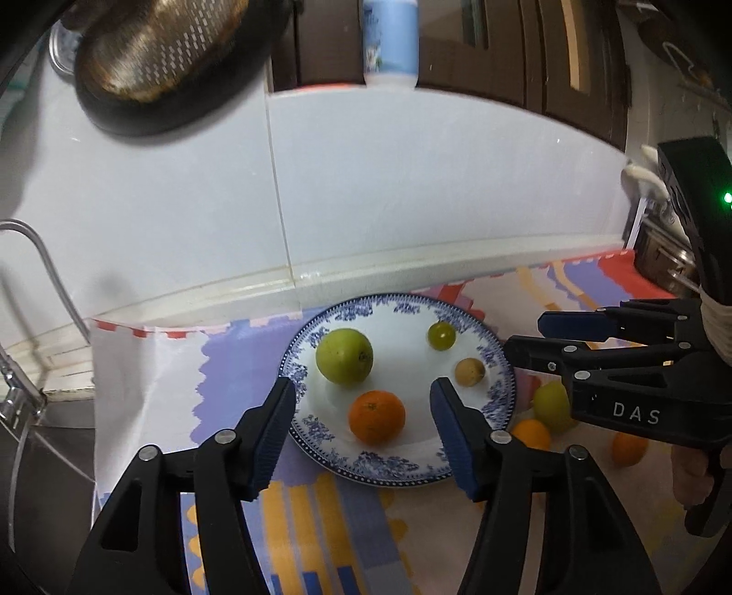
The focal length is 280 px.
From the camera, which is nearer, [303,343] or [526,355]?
[526,355]

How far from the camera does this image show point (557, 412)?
170 millimetres

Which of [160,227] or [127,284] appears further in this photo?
[127,284]

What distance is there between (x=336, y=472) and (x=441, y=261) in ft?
0.878

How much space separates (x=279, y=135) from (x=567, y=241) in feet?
1.540

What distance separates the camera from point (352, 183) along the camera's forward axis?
0.264m

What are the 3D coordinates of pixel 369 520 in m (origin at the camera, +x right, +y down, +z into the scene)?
(0.005, 0.142, 0.153)

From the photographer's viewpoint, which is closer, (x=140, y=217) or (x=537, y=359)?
(x=537, y=359)

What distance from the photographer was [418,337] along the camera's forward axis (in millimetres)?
288

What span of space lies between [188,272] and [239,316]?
81 millimetres

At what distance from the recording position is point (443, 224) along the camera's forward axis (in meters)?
0.320

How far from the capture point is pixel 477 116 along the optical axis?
241 mm

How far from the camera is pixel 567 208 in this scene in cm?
34.9

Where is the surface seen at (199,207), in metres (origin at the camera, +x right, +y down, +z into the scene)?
(-0.163, -0.103, 0.233)

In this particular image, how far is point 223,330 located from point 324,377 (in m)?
0.142

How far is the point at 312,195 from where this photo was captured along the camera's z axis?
26.2 centimetres

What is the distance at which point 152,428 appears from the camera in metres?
0.202

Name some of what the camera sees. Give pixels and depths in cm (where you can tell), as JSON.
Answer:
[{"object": "blue-patterned plate", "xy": [403, 362], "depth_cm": 26.5}, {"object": "strainer", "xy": [156, 51]}, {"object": "small green tomato", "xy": [442, 335], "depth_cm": 26.4}, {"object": "small brown fruit", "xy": [470, 371], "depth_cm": 23.3}, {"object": "green apple", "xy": [344, 355], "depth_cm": 22.4}]
